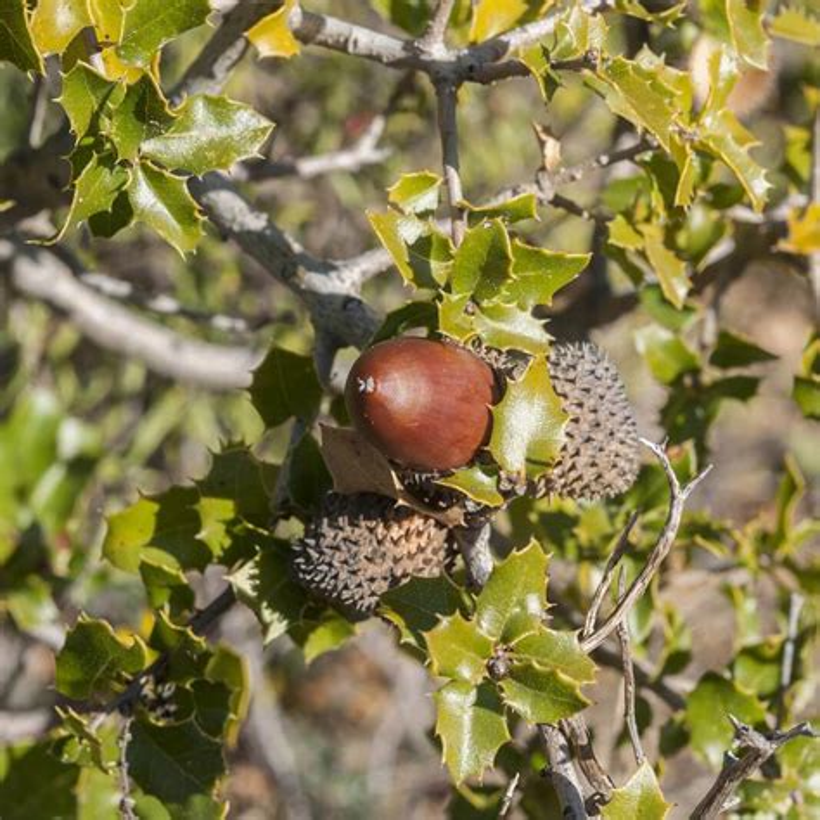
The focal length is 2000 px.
need width of the smooth brown acorn @ (422,402)
A rough figure will do.
=> 18 millimetres
Please work out how wide the acorn cap @ (367,550) is. A rough figure will do.
=> 17 millimetres
What gripper opening do I need for the holly-like leaf @ (208,135)? A rough figure will do.
=> 11 millimetres
